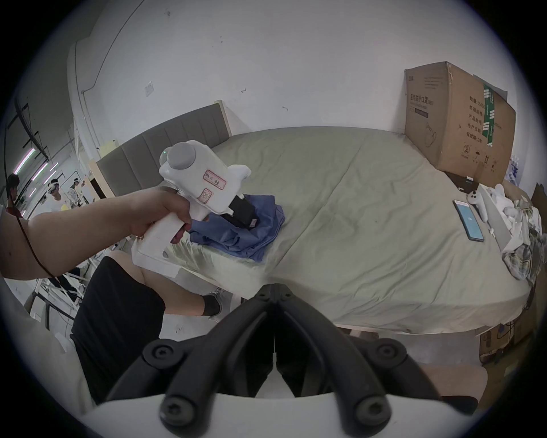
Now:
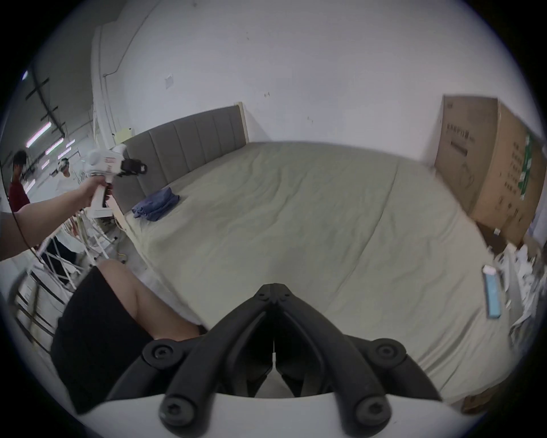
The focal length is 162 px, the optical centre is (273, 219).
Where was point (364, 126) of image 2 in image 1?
[334, 106]
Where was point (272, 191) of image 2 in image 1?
[257, 167]
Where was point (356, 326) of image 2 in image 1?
[332, 241]
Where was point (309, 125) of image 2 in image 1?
[284, 112]
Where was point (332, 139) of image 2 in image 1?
[306, 121]
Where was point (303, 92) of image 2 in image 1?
[276, 83]
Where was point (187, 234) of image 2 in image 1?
hidden
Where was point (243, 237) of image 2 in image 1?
hidden
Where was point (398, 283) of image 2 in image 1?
[365, 211]
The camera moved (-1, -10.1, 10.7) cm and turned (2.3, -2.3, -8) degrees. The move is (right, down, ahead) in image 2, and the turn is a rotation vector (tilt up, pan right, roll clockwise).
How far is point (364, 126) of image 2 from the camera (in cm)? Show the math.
Match in image 1: (334, 106)
Lens distortion: too large to triangulate
Depth ≈ 85.0 cm
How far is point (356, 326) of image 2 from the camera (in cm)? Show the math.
Match in image 1: (332, 241)
Lens distortion: too large to triangulate
Depth ≈ 20.6 cm
